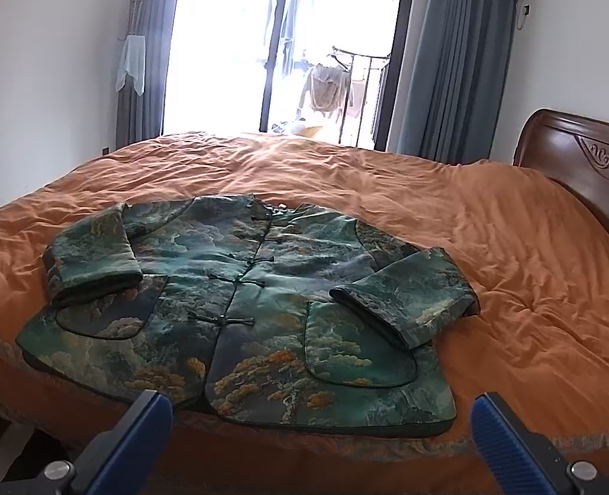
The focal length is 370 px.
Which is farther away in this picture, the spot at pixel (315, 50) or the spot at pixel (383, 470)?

The spot at pixel (315, 50).

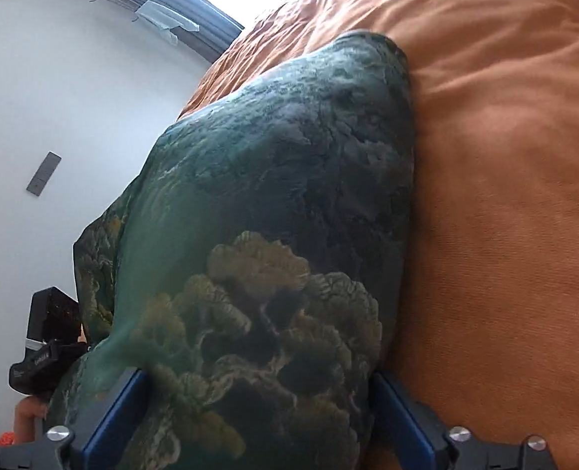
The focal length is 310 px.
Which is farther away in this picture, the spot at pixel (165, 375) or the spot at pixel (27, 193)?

The spot at pixel (27, 193).

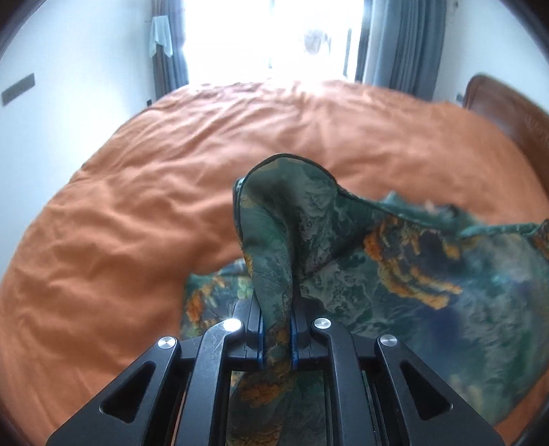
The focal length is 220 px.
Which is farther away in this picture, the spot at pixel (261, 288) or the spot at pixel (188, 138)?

The spot at pixel (188, 138).

